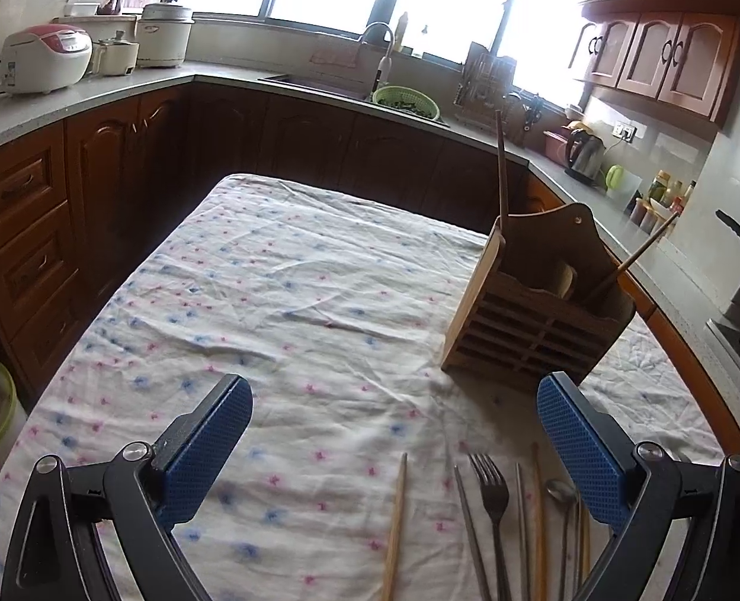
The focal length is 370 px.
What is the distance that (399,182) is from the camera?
56.03 inches

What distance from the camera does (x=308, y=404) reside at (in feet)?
0.92

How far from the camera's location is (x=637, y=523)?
0.04 meters

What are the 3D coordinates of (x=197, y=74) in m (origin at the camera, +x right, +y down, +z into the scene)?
(-0.719, -0.892, 1.157)

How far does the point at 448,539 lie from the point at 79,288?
1.22 metres

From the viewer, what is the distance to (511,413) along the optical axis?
0.32 metres

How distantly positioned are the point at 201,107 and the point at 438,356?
1.44 meters

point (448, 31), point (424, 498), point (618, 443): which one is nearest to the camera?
point (618, 443)

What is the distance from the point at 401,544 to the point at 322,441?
0.10 m

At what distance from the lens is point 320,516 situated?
210 millimetres

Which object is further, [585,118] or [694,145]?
[585,118]

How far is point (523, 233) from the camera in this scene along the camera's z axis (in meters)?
0.32

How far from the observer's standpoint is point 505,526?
0.743 feet

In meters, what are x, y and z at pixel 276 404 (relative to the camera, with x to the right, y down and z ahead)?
(-0.073, 0.081, 0.271)

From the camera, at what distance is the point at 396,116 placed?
1254 millimetres

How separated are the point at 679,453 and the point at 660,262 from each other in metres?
0.68

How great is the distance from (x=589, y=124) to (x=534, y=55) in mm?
528

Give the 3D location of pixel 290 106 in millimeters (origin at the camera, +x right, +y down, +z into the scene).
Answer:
(-316, -738, 1243)

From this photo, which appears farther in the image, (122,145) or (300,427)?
(122,145)

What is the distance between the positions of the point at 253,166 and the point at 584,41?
179.9cm

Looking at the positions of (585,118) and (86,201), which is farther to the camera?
(585,118)

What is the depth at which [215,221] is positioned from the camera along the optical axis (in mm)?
448

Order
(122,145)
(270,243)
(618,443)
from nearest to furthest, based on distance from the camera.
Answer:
(618,443)
(270,243)
(122,145)
